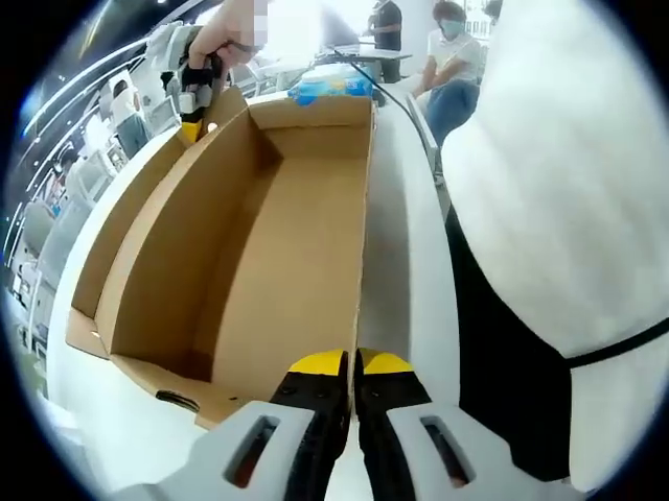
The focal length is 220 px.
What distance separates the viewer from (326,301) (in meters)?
0.18

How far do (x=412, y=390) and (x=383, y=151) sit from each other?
305 millimetres

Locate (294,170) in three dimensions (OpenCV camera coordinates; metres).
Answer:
(-0.068, -0.112, 0.274)

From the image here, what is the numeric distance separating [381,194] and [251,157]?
172mm

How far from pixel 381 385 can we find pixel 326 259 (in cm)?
14.1

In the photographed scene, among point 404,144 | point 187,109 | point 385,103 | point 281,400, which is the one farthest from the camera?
point 385,103

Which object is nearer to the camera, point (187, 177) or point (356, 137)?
point (187, 177)

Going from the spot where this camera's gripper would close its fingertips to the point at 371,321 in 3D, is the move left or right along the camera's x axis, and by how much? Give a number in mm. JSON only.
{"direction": "right", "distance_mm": 23}

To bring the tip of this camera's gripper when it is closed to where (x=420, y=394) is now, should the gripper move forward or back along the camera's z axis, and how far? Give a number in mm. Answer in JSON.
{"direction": "back", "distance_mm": 60}

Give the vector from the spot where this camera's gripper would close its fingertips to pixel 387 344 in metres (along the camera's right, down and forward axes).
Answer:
(0.035, 0.019, 0.034)

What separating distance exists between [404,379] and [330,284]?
0.400 ft

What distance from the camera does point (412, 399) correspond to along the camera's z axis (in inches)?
2.42

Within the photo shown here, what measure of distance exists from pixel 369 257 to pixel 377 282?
0.03 meters

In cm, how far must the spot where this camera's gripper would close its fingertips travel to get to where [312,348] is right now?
4.8

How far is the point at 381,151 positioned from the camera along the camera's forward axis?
0.30 metres

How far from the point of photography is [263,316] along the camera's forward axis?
17.6 cm

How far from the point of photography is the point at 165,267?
0.14 metres

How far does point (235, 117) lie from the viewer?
0.20 metres

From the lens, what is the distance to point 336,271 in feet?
0.64

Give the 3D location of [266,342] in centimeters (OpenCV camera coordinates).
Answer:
(-6.5, 7.2, 16.4)

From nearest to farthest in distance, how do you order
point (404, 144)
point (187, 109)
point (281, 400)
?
point (281, 400) → point (187, 109) → point (404, 144)

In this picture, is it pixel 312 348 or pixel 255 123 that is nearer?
pixel 312 348

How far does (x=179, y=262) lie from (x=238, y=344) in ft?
0.29

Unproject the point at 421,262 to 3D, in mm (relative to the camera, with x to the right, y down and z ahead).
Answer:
(69, 7, 194)

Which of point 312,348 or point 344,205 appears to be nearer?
point 312,348

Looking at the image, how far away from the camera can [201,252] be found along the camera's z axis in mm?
181

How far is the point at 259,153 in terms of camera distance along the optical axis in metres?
0.27
